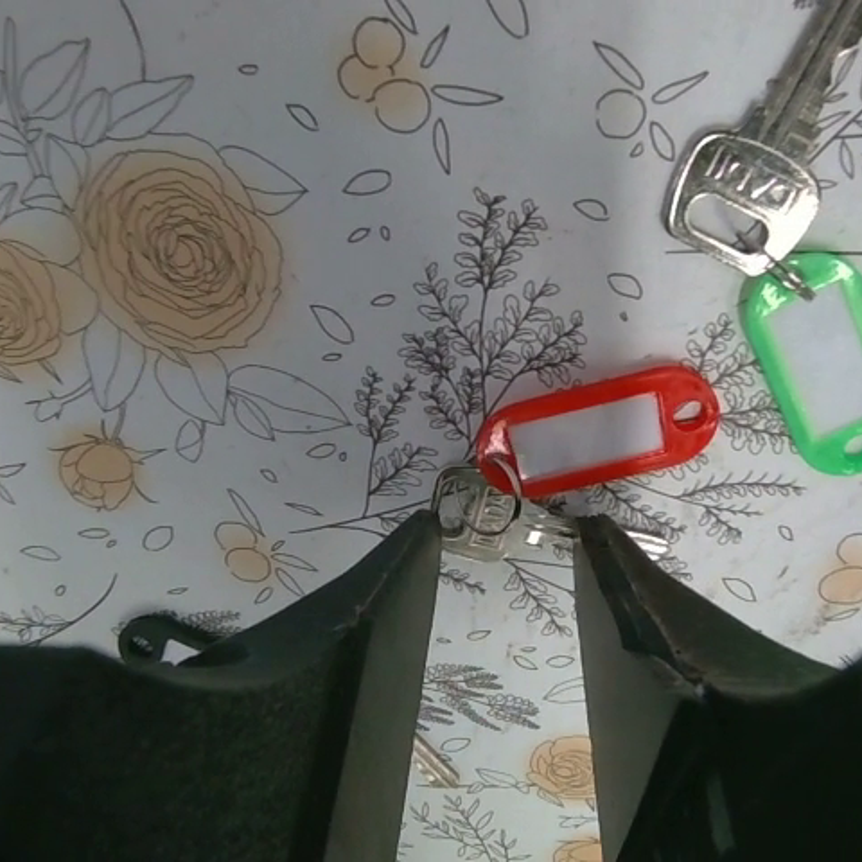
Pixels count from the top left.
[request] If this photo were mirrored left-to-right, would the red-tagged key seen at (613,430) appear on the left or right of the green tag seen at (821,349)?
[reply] right
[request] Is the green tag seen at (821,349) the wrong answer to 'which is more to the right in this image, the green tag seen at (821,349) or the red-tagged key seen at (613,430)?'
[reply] no
